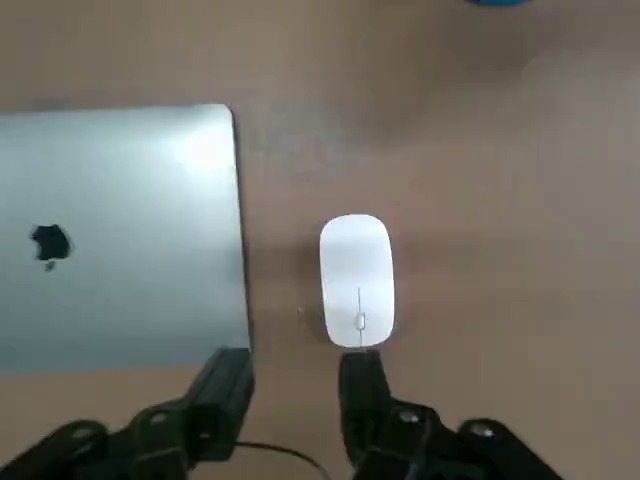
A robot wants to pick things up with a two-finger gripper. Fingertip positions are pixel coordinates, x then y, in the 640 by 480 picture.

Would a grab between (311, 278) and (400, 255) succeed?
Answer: Yes

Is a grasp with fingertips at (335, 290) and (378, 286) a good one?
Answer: No

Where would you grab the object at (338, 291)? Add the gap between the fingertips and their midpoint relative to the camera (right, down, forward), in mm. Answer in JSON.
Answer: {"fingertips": [[309, 286], [404, 279]], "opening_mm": 80, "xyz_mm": [29, 33, 328]}

